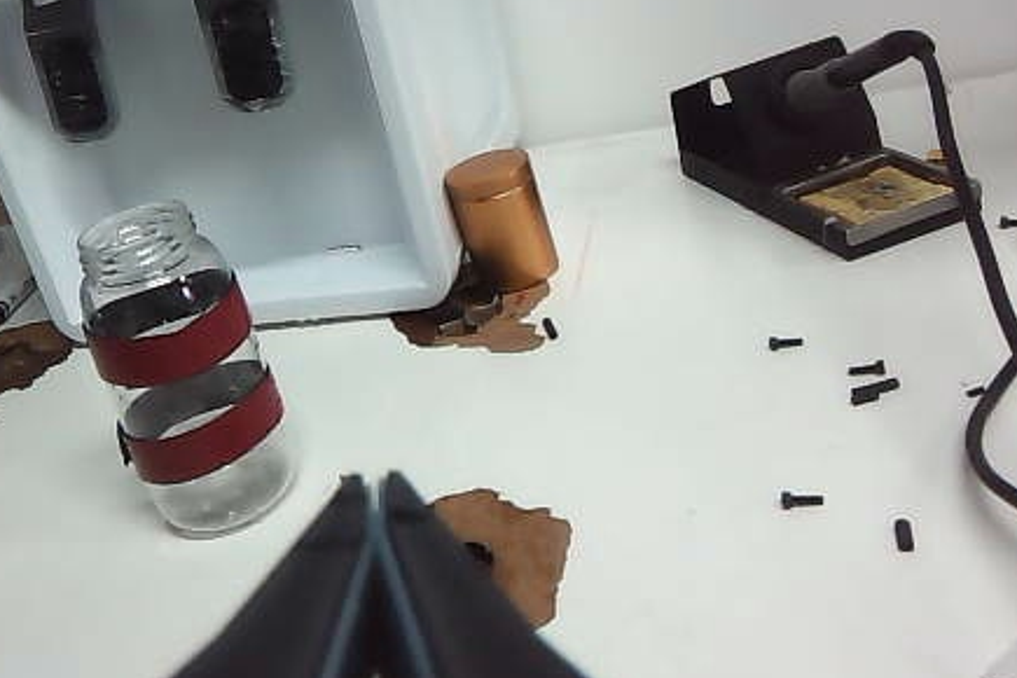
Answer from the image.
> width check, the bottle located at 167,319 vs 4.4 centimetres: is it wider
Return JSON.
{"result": true}
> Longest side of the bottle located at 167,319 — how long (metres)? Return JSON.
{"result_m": 0.132}
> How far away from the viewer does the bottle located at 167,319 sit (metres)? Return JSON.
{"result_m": 0.396}
